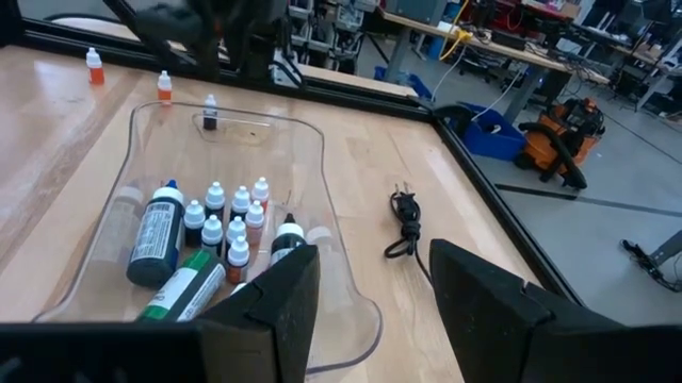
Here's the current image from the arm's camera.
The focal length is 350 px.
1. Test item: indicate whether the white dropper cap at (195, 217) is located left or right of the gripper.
Left
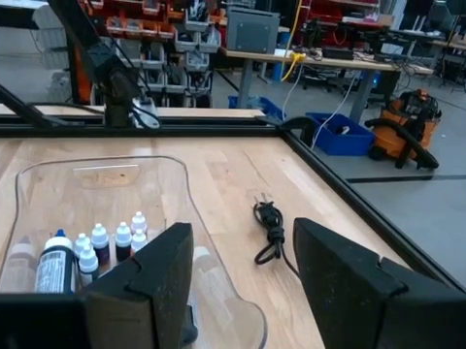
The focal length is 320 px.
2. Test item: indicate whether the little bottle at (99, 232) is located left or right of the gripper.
Left
